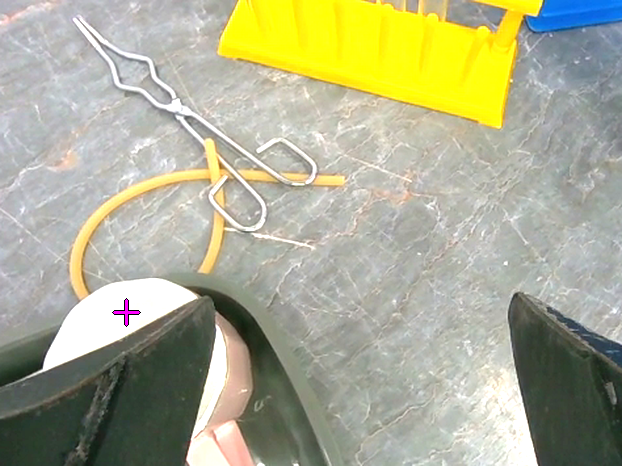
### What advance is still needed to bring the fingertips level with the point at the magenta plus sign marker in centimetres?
4.9

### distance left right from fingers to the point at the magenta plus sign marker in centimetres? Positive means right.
-11.3

